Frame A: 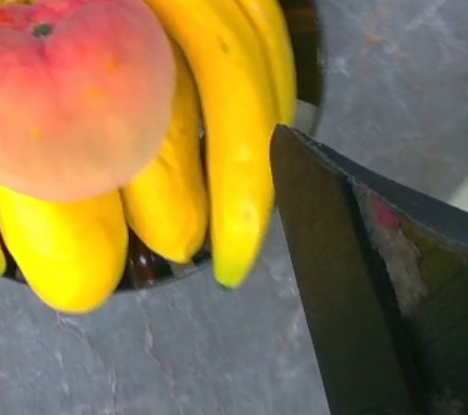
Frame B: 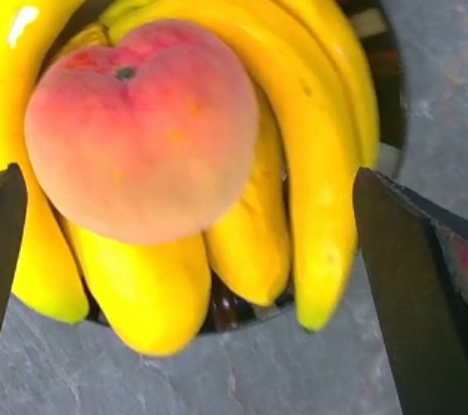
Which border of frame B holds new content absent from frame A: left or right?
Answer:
Left
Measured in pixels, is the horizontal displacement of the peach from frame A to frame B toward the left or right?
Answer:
Right
